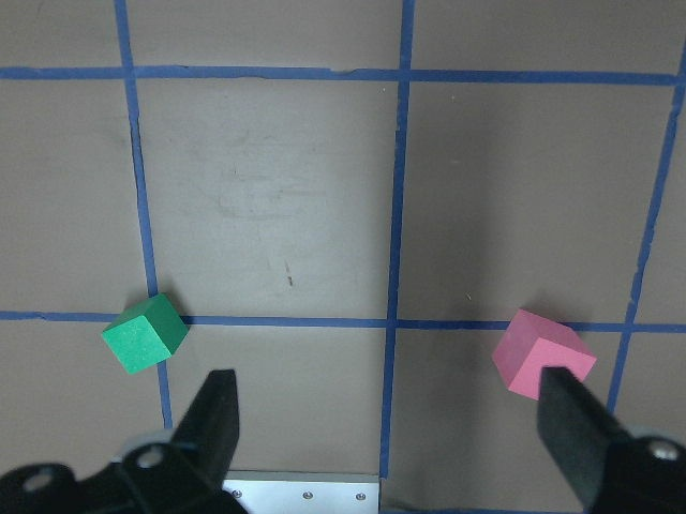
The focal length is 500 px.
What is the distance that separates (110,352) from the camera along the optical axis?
521mm

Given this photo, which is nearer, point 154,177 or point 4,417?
point 154,177

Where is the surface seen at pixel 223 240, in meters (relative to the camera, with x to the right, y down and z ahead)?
(-0.123, -0.014, 0.481)

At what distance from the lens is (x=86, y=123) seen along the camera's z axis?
44.6cm

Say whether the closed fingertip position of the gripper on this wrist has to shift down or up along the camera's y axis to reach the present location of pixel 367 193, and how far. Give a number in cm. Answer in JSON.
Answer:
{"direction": "up", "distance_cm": 9.6}

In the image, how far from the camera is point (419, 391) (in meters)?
0.53

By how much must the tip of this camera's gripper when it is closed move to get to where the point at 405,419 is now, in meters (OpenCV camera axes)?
(0.047, 0.139, 0.384)

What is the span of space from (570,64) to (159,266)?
417 mm

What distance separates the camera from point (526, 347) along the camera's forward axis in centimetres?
45.6

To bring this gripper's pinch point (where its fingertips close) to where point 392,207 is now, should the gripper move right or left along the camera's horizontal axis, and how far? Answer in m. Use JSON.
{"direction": "right", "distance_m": 0.027}

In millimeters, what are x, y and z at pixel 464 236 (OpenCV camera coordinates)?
(107, -18, 476)

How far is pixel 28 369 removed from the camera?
20.83 inches

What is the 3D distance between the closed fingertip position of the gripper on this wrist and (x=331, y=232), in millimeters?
325

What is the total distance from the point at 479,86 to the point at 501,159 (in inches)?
2.64

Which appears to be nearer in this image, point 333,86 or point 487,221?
point 333,86

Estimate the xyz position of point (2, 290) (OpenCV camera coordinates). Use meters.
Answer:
(-0.349, 0.035, 0.500)

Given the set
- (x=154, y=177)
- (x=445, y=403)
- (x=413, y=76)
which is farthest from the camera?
(x=445, y=403)

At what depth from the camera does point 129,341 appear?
457mm

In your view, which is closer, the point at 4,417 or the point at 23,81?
the point at 23,81

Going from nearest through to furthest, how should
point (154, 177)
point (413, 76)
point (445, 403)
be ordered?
point (413, 76)
point (154, 177)
point (445, 403)

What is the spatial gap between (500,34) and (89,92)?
0.36 metres

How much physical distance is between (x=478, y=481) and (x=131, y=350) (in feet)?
1.31

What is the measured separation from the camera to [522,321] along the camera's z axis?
0.48m

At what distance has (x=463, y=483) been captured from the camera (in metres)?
0.57

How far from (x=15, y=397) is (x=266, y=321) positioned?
29.3 centimetres

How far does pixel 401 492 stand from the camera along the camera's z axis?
57.6 cm

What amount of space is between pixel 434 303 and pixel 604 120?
22.5cm
